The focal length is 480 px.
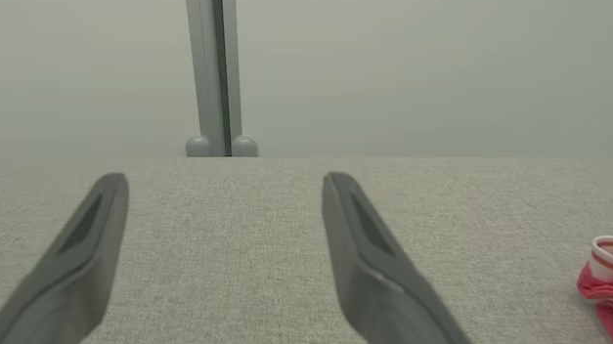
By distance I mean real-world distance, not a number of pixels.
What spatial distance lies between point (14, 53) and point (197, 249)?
0.570 meters

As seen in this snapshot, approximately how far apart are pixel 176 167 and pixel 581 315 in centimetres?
27.9

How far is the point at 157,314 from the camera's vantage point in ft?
0.767

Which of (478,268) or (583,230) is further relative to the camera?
(583,230)

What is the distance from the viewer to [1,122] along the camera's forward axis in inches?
27.78

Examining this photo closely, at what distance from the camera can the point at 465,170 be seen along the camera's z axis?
1.351 ft

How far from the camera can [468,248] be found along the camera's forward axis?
300 millimetres

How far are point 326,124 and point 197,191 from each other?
39.9 centimetres

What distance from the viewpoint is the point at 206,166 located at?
395mm

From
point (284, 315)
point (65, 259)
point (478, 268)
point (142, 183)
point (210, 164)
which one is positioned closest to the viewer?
point (65, 259)

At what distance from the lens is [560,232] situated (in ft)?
1.062

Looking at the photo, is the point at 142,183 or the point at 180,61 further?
the point at 180,61

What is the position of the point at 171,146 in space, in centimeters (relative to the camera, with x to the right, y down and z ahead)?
(-21.1, -4.0, 73.5)

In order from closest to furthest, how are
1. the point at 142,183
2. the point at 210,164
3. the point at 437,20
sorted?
1. the point at 142,183
2. the point at 210,164
3. the point at 437,20

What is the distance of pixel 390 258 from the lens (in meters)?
0.085

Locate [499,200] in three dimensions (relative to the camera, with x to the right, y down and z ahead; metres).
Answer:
(0.128, 0.019, 0.358)

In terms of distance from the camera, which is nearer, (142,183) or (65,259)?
(65,259)

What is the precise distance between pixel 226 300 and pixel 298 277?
0.042 m

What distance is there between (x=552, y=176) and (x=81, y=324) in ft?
1.302

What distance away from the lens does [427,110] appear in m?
0.712

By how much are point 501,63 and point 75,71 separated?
0.594 meters

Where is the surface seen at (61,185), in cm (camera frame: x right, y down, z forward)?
(-19.4, 1.1, 35.7)

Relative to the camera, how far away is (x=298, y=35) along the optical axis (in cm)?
65.8
